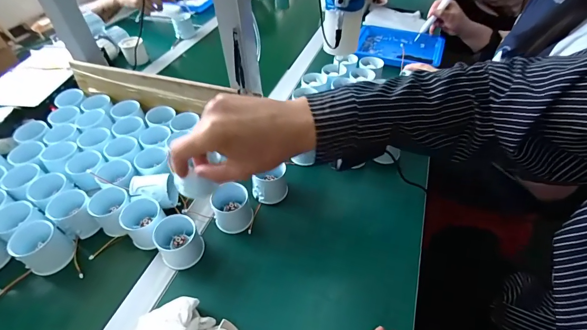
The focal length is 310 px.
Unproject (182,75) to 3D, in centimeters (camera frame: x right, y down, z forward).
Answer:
(-34.9, -28.4, 97.1)

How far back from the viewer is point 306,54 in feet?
2.489

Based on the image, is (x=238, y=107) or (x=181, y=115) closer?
(x=238, y=107)

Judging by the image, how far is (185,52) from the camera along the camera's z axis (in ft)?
3.021

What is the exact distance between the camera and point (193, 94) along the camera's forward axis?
21.13 inches

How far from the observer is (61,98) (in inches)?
23.95

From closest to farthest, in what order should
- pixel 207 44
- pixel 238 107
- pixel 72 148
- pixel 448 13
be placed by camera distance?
pixel 238 107
pixel 72 148
pixel 448 13
pixel 207 44

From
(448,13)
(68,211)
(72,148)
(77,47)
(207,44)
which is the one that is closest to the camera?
(68,211)

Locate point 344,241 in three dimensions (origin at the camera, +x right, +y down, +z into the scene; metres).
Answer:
(0.079, 0.118, 0.476)

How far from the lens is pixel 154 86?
1.817ft

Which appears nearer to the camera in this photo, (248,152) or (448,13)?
(248,152)

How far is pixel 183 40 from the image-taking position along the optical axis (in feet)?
2.958

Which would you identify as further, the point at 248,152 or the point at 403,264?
the point at 403,264

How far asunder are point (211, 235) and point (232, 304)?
0.108m

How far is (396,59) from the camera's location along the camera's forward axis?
74.5cm

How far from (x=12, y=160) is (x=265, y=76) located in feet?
5.213

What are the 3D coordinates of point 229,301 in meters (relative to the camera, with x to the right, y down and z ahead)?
(-0.078, 0.165, 0.372)

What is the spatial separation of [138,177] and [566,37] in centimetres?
71.4

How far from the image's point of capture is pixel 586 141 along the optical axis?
0.301 metres

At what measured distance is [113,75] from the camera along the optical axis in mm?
578

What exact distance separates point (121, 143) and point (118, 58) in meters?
0.422

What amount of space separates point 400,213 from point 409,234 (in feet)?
0.119

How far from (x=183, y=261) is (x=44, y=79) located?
0.569 metres
